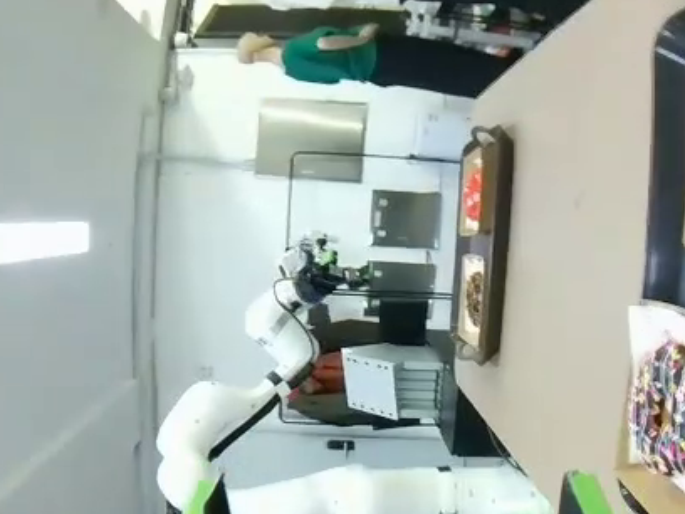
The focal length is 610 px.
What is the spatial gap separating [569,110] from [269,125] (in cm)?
370.5

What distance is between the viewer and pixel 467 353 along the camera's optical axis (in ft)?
3.391

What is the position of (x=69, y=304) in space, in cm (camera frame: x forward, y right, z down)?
(292.4, -140.7, 21.9)

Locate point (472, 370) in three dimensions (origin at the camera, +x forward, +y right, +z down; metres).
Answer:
(1.079, 0.237, 0.205)

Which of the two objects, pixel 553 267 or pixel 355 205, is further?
pixel 355 205

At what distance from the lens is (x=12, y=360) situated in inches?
93.40

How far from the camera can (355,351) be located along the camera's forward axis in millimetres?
2359

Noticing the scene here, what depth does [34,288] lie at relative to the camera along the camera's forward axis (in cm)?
257.1

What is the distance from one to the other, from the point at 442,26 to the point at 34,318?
7.914 feet

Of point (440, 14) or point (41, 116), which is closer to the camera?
point (41, 116)

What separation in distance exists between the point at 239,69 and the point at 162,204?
109.5cm

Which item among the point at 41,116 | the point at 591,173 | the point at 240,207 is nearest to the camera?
the point at 591,173

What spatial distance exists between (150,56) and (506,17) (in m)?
2.232

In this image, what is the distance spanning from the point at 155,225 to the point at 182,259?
30.9 cm

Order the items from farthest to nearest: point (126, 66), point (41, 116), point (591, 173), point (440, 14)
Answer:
point (126, 66) → point (440, 14) → point (41, 116) → point (591, 173)

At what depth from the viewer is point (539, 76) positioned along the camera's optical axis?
78.2cm

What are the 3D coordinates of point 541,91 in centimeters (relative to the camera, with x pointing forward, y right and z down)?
(77.7, 26.5, -22.8)

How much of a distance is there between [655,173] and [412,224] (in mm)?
3933

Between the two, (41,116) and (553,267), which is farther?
(41,116)

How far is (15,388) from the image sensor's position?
2.400 meters

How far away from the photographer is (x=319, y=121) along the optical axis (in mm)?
4213

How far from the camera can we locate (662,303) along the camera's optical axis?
380mm

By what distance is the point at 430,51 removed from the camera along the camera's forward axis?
2794 mm
